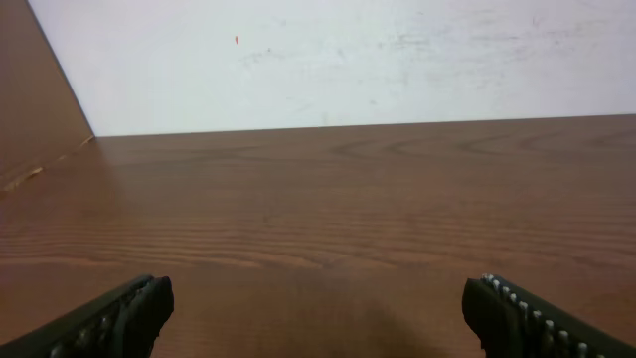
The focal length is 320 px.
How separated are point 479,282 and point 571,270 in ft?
0.93

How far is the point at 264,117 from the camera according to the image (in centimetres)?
62.0

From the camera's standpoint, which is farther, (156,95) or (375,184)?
(156,95)

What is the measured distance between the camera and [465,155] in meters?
0.48

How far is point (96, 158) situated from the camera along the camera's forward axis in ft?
1.92

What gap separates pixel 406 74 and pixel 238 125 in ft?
1.08

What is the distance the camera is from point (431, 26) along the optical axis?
0.52 meters

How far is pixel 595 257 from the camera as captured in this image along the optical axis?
0.30 meters

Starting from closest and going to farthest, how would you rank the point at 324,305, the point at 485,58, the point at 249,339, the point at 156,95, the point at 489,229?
the point at 249,339, the point at 324,305, the point at 489,229, the point at 485,58, the point at 156,95

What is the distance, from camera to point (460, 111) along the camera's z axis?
0.58m

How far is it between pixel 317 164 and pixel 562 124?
16.82 inches

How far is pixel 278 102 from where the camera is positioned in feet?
1.98

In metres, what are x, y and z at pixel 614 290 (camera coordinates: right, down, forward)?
(0.251, 0.095, 0.273)

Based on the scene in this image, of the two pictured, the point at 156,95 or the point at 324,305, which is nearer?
the point at 324,305

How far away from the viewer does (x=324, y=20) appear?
0.53 metres

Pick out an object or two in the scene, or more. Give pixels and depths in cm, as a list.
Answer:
- white wall (348, 60): 55.3 cm

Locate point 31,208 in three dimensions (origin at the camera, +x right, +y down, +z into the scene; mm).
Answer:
(-415, 41, 458)

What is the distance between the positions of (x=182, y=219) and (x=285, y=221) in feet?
0.44
